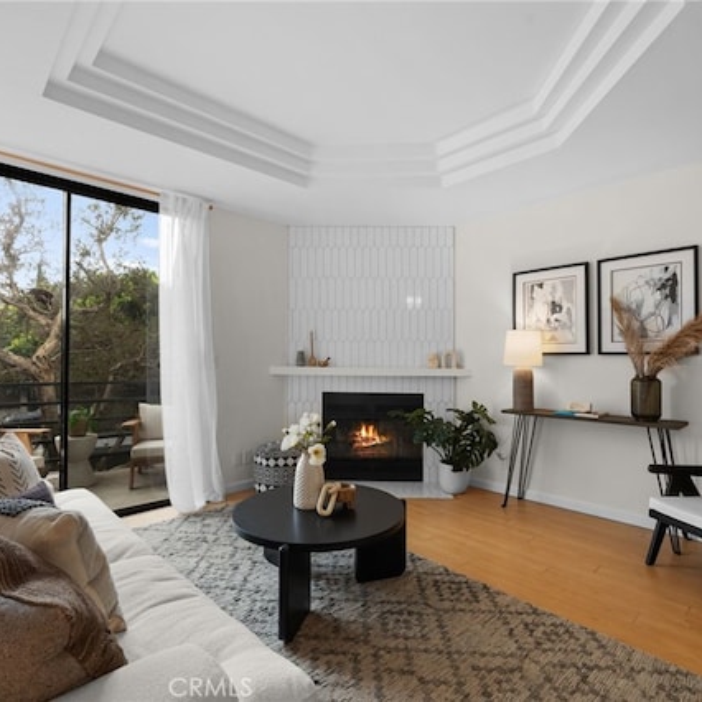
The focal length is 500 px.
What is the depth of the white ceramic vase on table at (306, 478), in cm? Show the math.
Opposite edges: (313, 456), (302, 510)
Physical span ≈ 29.5 cm
Span in the image = √((313 − 302)² + (510 − 456)²) = 55 px
Distance from the camera = focal length × physical span / span in the image = 500 × 29.5 / 55 = 268.2 cm
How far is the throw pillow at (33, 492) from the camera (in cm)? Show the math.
Opposite edges: (16, 497), (54, 504)
Physical span ≈ 14.8 cm
Span in the image = √((54 − 16)² + (504 − 497)²) = 39 px
Distance from the camera = focal length × physical span / span in the image = 500 × 14.8 / 39 = 189.7 cm
